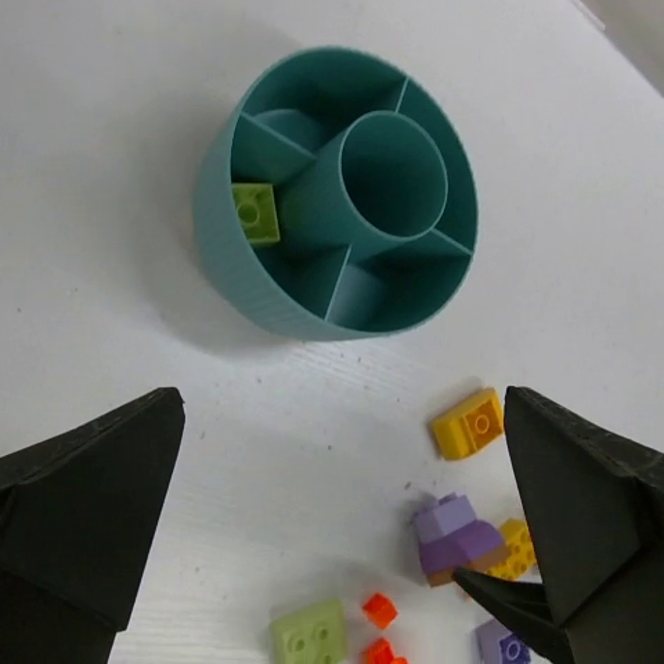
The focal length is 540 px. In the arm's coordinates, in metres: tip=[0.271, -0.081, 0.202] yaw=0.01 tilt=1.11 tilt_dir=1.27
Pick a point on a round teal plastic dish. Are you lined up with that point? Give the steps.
Round teal plastic dish: at (361, 158)
Going straight down, the gripper lands at: (179, 406)
Error right in the image ≈ 0.071 m
Error up in the image ≈ 0.132 m
Image right, in the arm's axes = (cos(yaw), sin(yaw)) = (cos(0.01), sin(0.01)) = (1.000, 0.010)
Image up, in the arm's axes = (-sin(yaw), cos(yaw)) = (-0.010, 1.000)
Move = error right × image right + error up × image up = 0.071 × (1.000, 0.010) + 0.132 × (-0.010, 1.000) = (0.070, 0.133) m
New position = tip + move = (0.271, -0.081) + (0.070, 0.133) = (0.341, 0.052) m
Length of the move = √(0.070² + 0.133²) = 0.150 m
Lined up (within 0.02 m)? 0.150 ≥ 0.02, so no
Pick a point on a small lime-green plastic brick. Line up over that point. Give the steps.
Small lime-green plastic brick: at (253, 199)
Going straight down, the gripper lands at: (179, 406)
Error right in the image ≈ 0.023 m
Error up in the image ≈ 0.110 m
Image right, in the arm's axes = (cos(yaw), sin(yaw)) = (cos(0.01), sin(0.01)) = (1.000, 0.010)
Image up, in the arm's axes = (-sin(yaw), cos(yaw)) = (-0.010, 1.000)
Move = error right × image right + error up × image up = 0.023 × (1.000, 0.010) + 0.110 × (-0.010, 1.000) = (0.022, 0.110) m
New position = tip + move = (0.271, -0.081) + (0.022, 0.110) = (0.293, 0.029) m
Length of the move = √(0.022² + 0.110²) = 0.112 m
Already lined up (within 0.02 m)? 0.112 ≥ 0.02, so no
